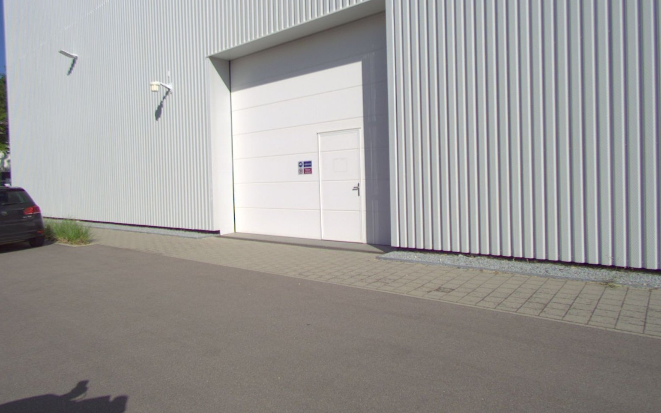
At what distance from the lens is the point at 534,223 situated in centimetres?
610

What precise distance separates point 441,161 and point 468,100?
1.00m

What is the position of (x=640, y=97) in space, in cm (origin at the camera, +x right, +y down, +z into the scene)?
(369, -127, 528)

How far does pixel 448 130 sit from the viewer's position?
6.73 metres

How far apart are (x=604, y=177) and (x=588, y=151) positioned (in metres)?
0.37

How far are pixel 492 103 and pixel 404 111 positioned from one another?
55.9 inches

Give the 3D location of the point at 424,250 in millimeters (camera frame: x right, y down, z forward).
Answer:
(1551, 712, 7262)

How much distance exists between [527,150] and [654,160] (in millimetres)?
1386

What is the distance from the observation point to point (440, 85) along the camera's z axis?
6.79 metres

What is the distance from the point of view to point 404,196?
7270 mm

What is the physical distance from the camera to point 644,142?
209 inches

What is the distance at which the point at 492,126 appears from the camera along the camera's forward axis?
20.7ft

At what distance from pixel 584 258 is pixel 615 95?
80.0 inches

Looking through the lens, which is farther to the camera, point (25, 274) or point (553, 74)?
point (25, 274)

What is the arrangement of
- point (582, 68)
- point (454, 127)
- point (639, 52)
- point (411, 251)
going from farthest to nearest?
point (411, 251) > point (454, 127) > point (582, 68) > point (639, 52)

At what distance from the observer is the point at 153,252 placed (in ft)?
28.3

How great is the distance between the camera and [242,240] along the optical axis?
9.95 m

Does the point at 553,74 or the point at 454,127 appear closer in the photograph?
the point at 553,74

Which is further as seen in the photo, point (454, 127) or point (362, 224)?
point (362, 224)

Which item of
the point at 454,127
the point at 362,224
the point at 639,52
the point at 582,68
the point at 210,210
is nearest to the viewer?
the point at 639,52

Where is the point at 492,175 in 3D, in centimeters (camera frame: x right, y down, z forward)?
(238, -44, 642)

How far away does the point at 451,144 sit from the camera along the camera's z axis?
670 centimetres

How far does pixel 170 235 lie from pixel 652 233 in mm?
9697
